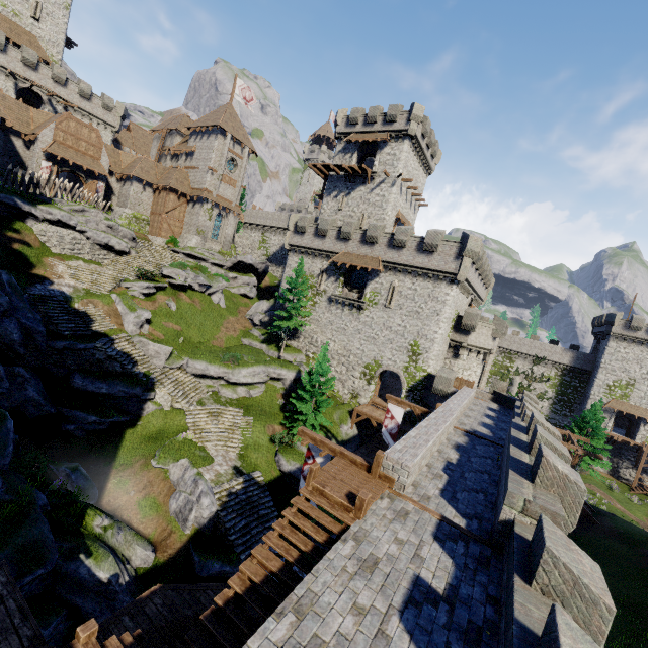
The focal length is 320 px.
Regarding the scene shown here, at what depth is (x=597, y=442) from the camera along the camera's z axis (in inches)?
1394

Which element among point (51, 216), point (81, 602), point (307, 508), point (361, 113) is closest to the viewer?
point (307, 508)

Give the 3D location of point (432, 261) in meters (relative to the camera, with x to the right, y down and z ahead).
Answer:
(10.04, -5.74, 29.89)

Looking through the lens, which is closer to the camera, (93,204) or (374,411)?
(374,411)

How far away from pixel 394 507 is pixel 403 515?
1.12ft

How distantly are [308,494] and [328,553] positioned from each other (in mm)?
2034

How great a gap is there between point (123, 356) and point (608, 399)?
62.3m

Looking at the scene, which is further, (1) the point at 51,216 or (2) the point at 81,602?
(1) the point at 51,216

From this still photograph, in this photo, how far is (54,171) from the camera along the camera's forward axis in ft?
109

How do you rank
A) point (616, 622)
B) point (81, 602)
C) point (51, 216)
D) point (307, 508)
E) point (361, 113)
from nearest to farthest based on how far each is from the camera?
point (307, 508), point (81, 602), point (616, 622), point (51, 216), point (361, 113)

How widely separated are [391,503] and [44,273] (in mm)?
30873

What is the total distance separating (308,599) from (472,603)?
370 cm

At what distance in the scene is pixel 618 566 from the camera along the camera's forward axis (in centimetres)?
2422

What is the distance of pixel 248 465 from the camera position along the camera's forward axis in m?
23.1

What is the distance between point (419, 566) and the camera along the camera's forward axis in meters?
7.71

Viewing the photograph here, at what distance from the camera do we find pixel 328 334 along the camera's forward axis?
35.6m

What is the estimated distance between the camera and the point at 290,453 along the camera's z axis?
24531 millimetres

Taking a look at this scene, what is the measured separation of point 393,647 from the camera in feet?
18.6

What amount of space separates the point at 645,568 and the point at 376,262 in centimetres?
3124

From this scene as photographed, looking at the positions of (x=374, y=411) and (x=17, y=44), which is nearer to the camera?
(x=374, y=411)

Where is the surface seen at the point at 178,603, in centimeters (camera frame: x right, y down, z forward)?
(-506, 975, 1129)

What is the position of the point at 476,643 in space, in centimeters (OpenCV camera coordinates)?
(290, 609, 617)

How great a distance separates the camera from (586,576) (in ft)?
20.3
